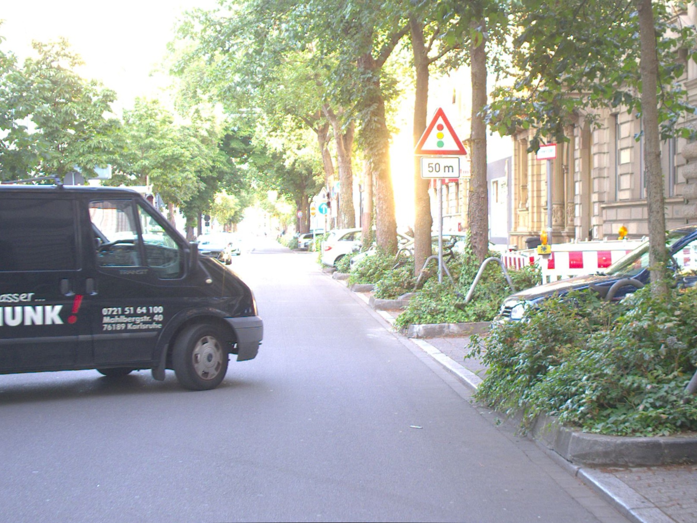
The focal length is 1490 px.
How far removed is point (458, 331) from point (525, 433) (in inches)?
357

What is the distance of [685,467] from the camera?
30.3 ft

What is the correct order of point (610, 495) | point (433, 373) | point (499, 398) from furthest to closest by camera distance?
point (433, 373) > point (499, 398) > point (610, 495)

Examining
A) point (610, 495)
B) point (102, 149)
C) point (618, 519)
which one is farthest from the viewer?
point (102, 149)

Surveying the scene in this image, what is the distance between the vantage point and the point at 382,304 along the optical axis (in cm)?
2973

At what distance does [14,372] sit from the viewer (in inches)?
515

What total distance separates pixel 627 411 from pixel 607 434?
0.42 metres

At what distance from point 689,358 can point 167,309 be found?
17.9 ft

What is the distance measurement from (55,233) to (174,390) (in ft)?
7.16

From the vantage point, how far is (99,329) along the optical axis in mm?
13489

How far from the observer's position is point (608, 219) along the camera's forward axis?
125ft

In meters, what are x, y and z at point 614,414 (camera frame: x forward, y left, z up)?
(10.33, -1.84, -1.05)

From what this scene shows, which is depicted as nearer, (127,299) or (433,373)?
(127,299)

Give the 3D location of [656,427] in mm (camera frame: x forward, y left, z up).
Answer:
(9710, -1999, -1070)

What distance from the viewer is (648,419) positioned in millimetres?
10002

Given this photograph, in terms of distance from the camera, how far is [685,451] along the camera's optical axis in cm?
925

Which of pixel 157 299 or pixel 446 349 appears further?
pixel 446 349

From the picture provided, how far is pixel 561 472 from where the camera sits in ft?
32.4

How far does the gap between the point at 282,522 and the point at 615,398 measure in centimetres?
312

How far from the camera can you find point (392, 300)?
28.7m

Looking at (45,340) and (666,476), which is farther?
(45,340)

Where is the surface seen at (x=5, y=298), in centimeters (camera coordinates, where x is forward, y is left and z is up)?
(1291, 297, -32)

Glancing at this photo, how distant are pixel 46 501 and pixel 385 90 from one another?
27998 millimetres
